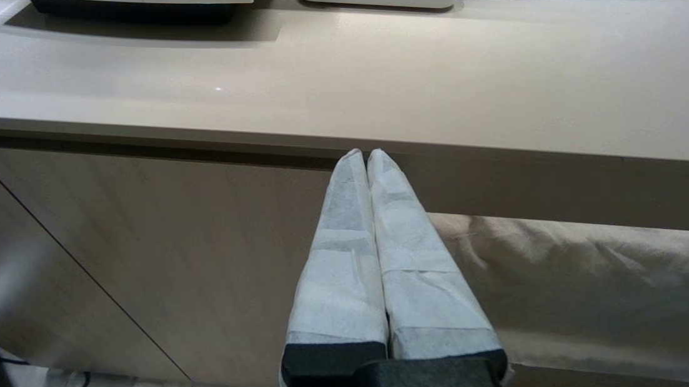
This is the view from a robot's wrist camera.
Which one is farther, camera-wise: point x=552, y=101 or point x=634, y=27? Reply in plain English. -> The more distant is point x=634, y=27.
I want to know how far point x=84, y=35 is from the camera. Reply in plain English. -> 420 millimeters.
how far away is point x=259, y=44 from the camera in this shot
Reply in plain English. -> The depth is 415 millimeters.
